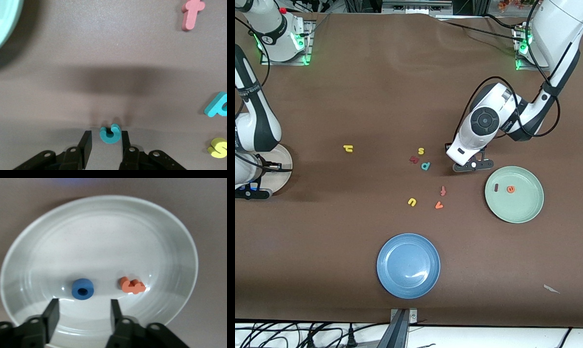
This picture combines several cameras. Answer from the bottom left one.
Work out how much the end effector should move sideways and vertically to point at the beige plate @ [99, 233].
a) 1.4cm right; 7.7cm down
b) 1.4cm right; 7.7cm up
b) 1.4cm right; 7.7cm up

